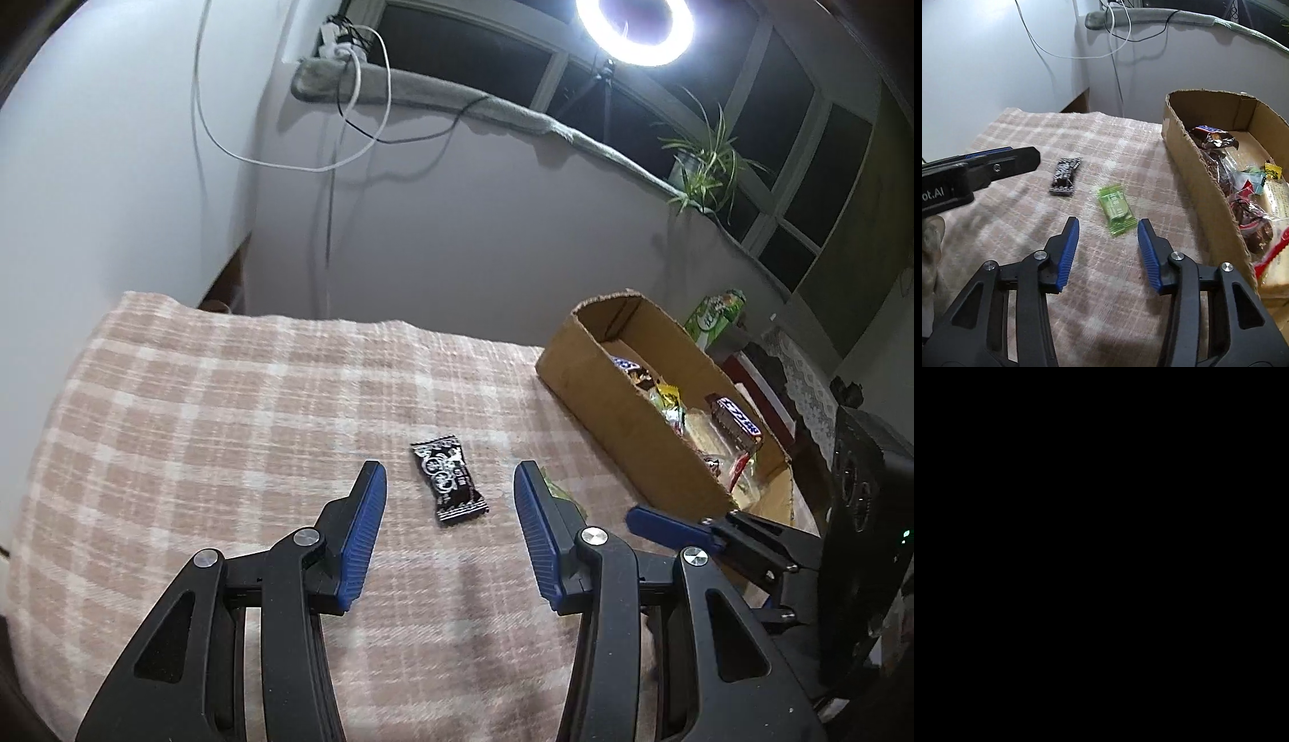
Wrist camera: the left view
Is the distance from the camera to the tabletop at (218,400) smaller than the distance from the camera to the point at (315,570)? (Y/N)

N

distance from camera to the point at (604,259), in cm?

Approximately 67.3 cm.

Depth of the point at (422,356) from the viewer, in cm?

Roughly 24.5 cm from the viewpoint.

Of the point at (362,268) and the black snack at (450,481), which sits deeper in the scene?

That would be the point at (362,268).

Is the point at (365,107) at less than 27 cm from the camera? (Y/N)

N

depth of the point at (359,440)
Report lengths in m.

Approximately 0.188 m.

